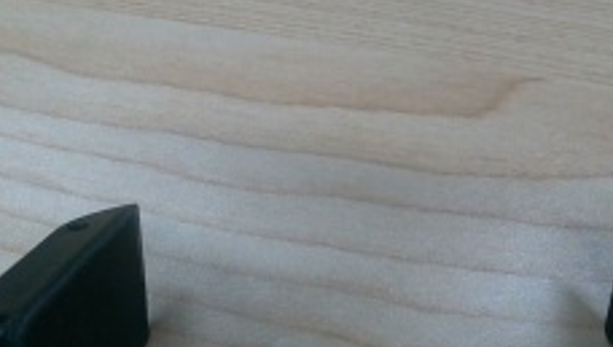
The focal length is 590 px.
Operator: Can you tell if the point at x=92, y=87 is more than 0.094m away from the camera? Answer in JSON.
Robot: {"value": true}
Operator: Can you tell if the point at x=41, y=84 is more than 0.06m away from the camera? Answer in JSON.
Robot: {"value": true}
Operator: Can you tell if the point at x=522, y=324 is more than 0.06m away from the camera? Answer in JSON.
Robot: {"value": true}
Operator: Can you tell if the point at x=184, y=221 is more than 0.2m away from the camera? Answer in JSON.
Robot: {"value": false}
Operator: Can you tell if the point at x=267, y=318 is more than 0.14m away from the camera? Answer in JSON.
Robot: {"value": false}
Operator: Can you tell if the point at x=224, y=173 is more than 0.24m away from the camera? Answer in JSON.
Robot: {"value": false}
